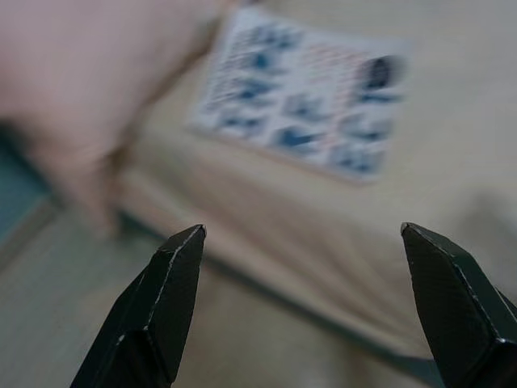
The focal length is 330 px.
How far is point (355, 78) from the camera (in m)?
0.349
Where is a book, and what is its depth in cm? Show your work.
Pixel: (302, 100)
Edges: (281, 152), (321, 31)
Apparent span = √((321 - 281)² + (152 - 31)²) = 127 px
Real span ≈ 14.7 cm
Distance = focal length × real span / apparent span = 330 × 14.7 / 127 = 38.2 cm
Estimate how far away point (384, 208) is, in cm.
32.3
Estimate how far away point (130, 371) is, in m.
0.066
